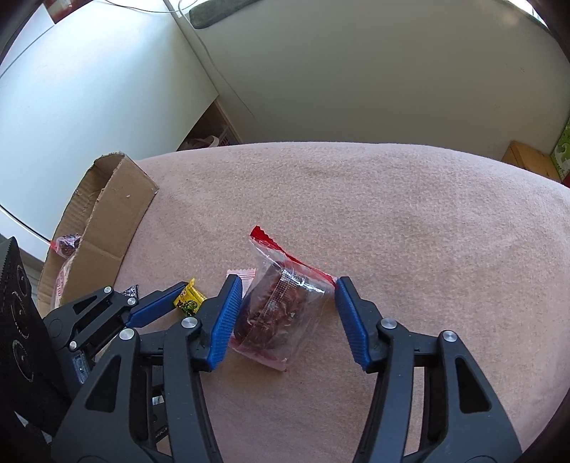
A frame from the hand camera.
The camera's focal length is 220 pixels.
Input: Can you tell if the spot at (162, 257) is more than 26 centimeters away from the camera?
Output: nope
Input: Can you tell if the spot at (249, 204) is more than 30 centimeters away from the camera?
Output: nope
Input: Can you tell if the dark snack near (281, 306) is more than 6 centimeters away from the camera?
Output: yep
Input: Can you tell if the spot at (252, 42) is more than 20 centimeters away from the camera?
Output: yep
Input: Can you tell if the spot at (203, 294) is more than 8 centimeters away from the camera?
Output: yep
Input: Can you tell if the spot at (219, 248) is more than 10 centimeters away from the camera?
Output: yep
